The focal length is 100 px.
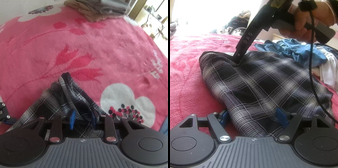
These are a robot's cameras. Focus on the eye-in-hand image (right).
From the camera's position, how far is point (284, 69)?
21.7 centimetres

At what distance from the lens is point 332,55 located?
1.375 ft

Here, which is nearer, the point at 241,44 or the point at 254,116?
the point at 254,116

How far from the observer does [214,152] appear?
0.044 meters

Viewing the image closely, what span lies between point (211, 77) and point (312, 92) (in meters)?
0.193

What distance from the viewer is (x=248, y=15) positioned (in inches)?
63.85

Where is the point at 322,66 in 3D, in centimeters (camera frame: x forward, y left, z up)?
(40.9, -34.0, 9.0)

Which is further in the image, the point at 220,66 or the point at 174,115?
the point at 220,66

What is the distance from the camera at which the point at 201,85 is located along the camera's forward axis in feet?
0.561

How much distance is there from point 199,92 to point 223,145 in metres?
0.130

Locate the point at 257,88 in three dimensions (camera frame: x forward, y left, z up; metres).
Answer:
(0.169, -0.006, -0.008)

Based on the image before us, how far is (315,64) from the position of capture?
1.389 ft

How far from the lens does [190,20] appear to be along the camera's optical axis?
1.330 meters

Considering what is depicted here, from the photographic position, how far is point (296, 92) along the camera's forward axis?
173 mm

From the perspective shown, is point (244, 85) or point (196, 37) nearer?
point (244, 85)

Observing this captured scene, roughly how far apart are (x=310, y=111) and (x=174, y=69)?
0.981 feet

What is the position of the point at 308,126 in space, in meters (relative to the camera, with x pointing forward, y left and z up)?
(0.086, -0.057, -0.044)

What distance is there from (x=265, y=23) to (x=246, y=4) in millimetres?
2284

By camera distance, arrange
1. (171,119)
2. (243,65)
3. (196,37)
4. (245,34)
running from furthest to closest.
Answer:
(196,37)
(243,65)
(245,34)
(171,119)

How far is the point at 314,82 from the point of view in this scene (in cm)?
20.5

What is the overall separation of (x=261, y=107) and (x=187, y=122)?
0.330 ft

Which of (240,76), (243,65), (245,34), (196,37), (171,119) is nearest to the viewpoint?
(171,119)

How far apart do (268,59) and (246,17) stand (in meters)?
1.913
